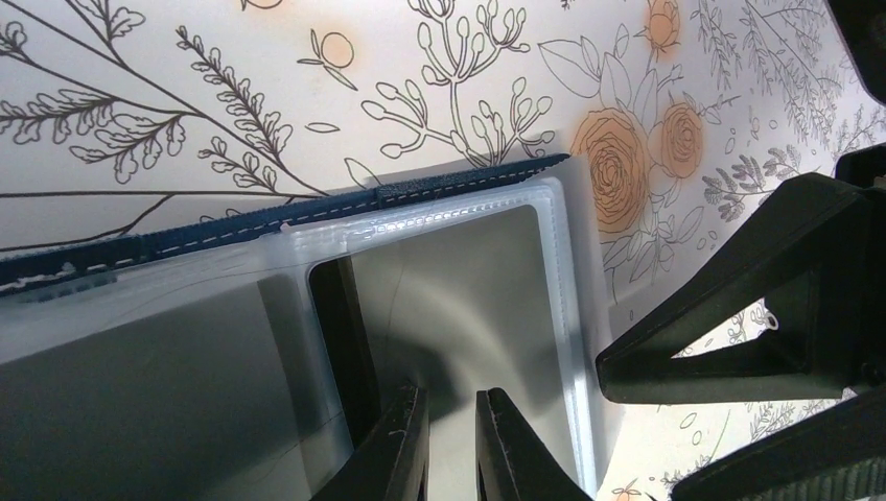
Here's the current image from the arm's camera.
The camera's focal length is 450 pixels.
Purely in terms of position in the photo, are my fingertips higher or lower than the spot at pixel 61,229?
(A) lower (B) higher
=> (A)
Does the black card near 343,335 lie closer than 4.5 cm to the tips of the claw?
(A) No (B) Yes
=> (B)
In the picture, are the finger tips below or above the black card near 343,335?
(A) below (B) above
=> (A)
